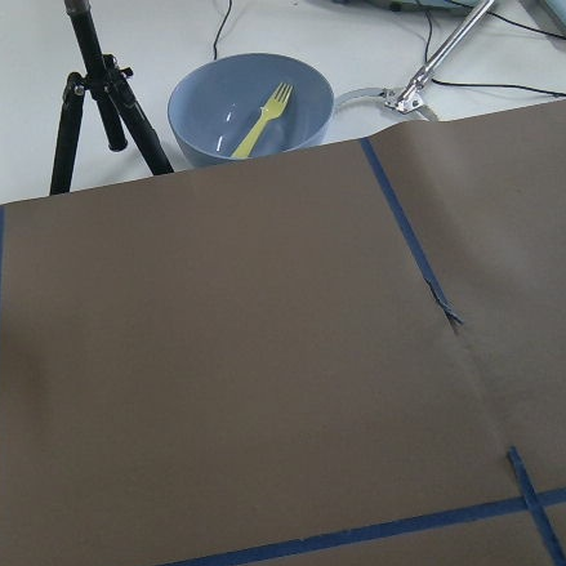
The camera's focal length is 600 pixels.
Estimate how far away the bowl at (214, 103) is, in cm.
70.9
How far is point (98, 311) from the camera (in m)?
0.555
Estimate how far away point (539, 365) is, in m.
0.483
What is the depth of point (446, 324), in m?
0.512
